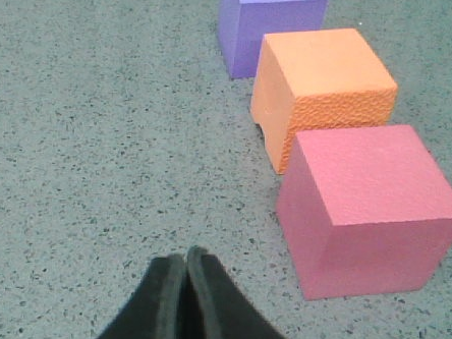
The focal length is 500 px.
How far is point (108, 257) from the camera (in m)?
0.259
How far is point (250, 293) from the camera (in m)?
0.247
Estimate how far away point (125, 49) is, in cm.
39.6
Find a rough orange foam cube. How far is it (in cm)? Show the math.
Pixel: (323, 78)
Edges: (252, 114), (375, 54)
Span in pixels = sqrt((375 - 252)^2 + (114 - 54)^2) = 137 px
True span ≈ 8.2 cm
Distance = focal length * true span / span in pixels = 500 * 8.2 / 137 = 29.9 cm
